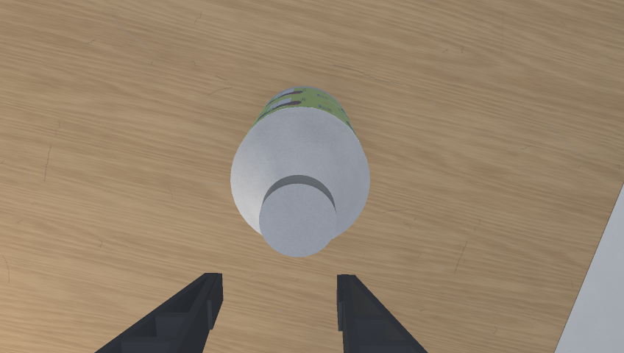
Operator: Using depth, how far is the bottle at [302, 157] from the spot at pixel [417, 61]?
[1] 55.5 centimetres [2] 18.0 centimetres [3] 31.6 centimetres
Robot: 2
Operator: Check whether the distance from the camera to the spot at pixel [309, 230] is below 40 centimetres.
[1] No [2] Yes
Robot: 2
Operator: the spot at pixel [113, 24] or the bottle at [302, 157] nearer to camera
[1] the bottle at [302, 157] [2] the spot at pixel [113, 24]
Robot: 1
Operator: What's the camera depth reading for the spot at pixel [307, 207]?
[1] 41.0 centimetres [2] 20.3 centimetres
Robot: 2
Operator: how far is the spot at pixel [591, 271] from the spot at pixel [309, 230] in real life
[1] 145.3 centimetres [2] 93.6 centimetres
Robot: 1
Operator: Find the depth of the spot at pixel [591, 271].
[1] 85.8 centimetres [2] 142.6 centimetres
Robot: 2
Operator: Distance of the spot at pixel [417, 61] from the lens?
[1] 17.2 centimetres [2] 37.2 centimetres
Robot: 2
